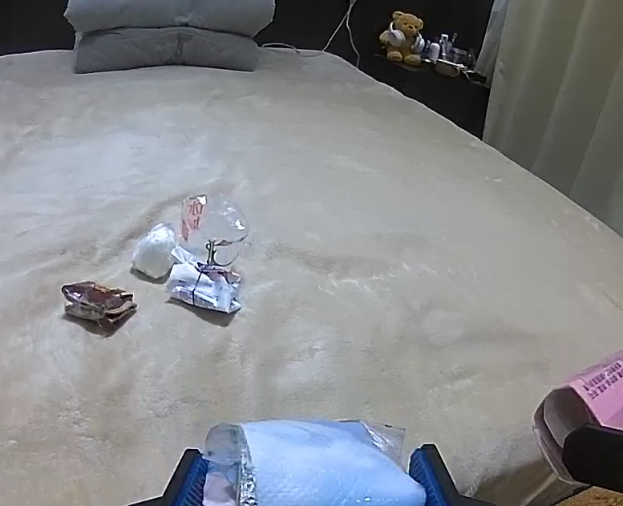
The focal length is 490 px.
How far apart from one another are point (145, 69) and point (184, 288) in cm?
125.0

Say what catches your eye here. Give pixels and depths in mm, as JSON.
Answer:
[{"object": "blue tissue pack", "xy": [328, 498], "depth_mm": 90}]

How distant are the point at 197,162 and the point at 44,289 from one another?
385mm

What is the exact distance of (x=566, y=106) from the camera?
1.794 m

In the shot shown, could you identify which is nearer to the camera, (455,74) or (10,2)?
(10,2)

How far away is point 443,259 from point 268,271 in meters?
0.240

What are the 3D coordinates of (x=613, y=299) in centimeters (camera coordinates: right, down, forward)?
(44.6, 5.2, 63.4)

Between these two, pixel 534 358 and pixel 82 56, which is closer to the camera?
pixel 534 358

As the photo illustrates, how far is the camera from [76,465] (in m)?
0.307

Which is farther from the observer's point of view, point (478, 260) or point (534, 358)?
point (478, 260)

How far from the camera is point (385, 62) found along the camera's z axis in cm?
216.6

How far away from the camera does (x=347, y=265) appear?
1.911ft

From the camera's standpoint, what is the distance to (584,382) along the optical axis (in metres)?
0.132

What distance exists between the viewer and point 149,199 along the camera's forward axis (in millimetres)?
635

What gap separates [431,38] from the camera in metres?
2.288

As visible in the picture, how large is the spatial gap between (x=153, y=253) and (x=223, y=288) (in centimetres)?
9.5

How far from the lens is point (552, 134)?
1.885 m

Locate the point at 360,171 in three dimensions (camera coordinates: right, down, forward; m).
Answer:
(0.085, -0.145, 0.860)
